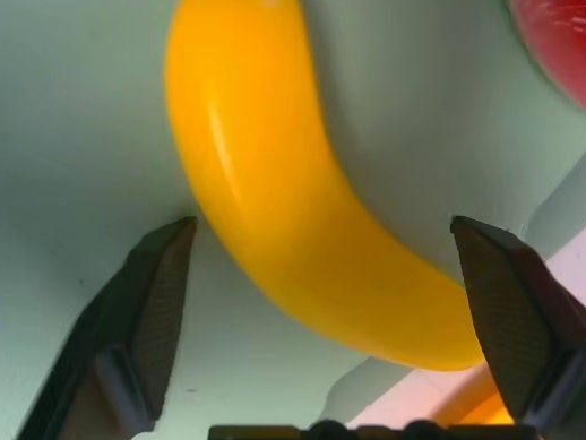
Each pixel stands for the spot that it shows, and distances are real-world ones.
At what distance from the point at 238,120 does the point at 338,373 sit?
0.10 meters

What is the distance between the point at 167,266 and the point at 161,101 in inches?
1.66

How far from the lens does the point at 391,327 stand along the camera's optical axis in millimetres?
139

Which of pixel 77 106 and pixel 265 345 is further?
pixel 265 345

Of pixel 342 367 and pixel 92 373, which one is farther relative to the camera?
pixel 342 367

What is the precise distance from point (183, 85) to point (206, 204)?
0.03m

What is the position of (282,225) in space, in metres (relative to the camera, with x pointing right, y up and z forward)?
(-0.003, -0.002, 0.123)

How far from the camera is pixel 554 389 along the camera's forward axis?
8.2cm

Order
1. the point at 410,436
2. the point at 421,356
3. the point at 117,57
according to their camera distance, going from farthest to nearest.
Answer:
the point at 421,356 → the point at 117,57 → the point at 410,436

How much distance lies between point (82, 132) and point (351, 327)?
3.64 inches

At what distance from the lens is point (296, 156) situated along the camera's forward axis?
0.12 meters

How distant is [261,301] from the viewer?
0.14 metres

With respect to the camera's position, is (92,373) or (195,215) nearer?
(92,373)

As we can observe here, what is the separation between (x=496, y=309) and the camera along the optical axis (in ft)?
0.34

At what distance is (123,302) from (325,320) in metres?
0.06

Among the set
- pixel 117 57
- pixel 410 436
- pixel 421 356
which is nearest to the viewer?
pixel 410 436

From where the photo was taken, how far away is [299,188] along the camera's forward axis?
0.12m

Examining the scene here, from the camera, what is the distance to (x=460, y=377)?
0.605ft

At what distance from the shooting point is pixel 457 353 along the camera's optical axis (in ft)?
0.48

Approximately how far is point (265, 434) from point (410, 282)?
0.285 feet

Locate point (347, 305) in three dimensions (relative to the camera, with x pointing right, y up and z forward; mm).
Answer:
(16, -26, 134)

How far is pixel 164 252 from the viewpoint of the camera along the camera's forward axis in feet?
0.34

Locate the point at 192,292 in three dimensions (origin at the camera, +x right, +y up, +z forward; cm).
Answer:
(-3.1, -2.2, 13.7)
